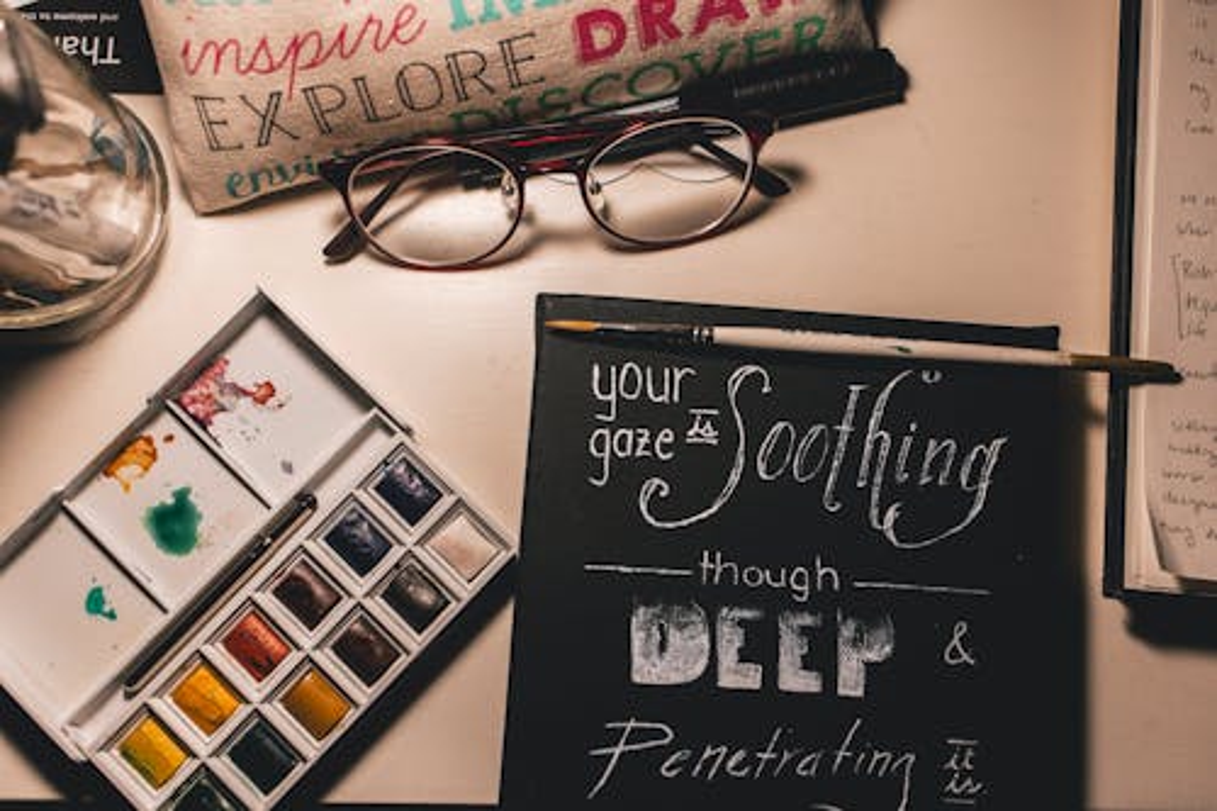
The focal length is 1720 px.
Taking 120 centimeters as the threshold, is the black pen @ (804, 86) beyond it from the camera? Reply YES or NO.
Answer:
NO.
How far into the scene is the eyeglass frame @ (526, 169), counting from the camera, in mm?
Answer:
Looks like 521 millimeters.
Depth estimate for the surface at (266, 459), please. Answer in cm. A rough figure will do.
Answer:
Roughly 52 centimeters from the viewpoint.
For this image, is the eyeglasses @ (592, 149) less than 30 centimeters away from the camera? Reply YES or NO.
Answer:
NO.
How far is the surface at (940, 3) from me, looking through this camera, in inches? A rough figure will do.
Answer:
About 22 inches from the camera.
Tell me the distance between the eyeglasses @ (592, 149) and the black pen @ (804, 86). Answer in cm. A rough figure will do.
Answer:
Just about 7 centimeters.
